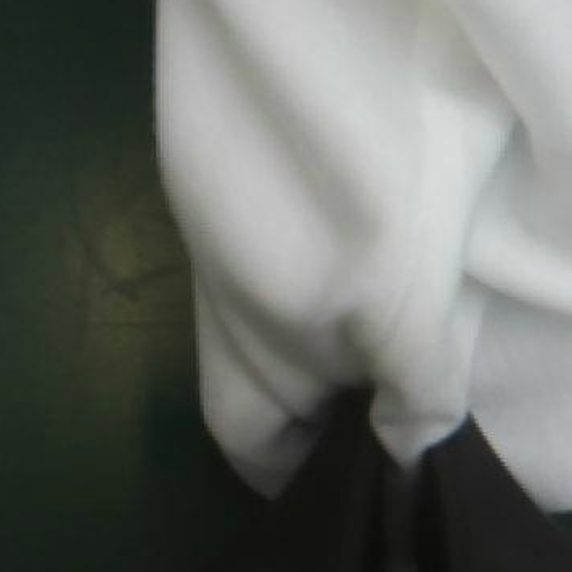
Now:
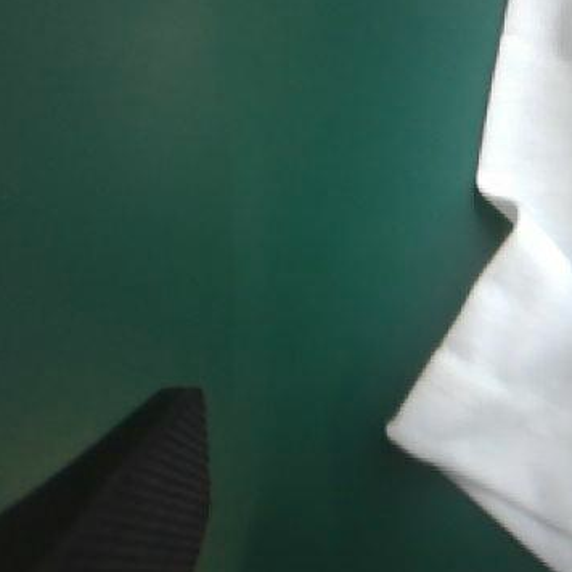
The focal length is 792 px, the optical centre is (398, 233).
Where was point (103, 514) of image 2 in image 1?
on the gripper
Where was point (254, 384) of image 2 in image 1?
out of view
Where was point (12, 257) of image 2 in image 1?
out of view
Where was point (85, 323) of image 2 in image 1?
out of view
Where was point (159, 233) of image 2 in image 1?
out of view
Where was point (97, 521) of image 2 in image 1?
on the gripper
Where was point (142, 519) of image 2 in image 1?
on the gripper
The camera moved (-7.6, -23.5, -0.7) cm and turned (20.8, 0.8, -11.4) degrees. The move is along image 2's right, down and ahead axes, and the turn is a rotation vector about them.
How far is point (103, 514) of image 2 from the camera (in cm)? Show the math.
In image 1: it moves with the camera, so can't triangulate
Estimated depth ≈ 8.3 cm
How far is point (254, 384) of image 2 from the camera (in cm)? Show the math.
In image 1: out of view, so can't triangulate
Estimated depth ≈ 17.7 cm
